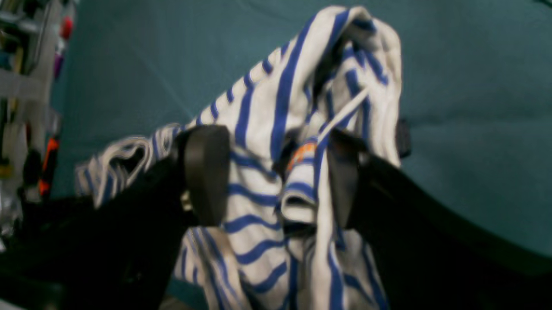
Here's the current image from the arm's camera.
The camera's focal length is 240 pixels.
checking depth order, the spot at pixel x=192, y=86 or the spot at pixel x=50, y=84 nearer the camera? Answer: the spot at pixel x=192, y=86
Depth estimate for the spot at pixel x=515, y=171, please. No need to be exact. Answer: 108 mm
Tell me the depth offset from the spot at pixel x=161, y=96 to the spot at pixel x=70, y=170. No need to be exact. Answer: 149 mm
What's the depth to the spot at pixel x=474, y=23? No need to be exact. Answer: 119 mm
